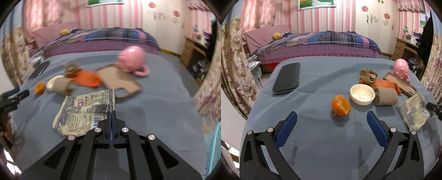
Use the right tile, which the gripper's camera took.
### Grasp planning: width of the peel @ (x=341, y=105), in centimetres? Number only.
3.7

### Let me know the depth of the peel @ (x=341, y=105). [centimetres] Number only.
15.4

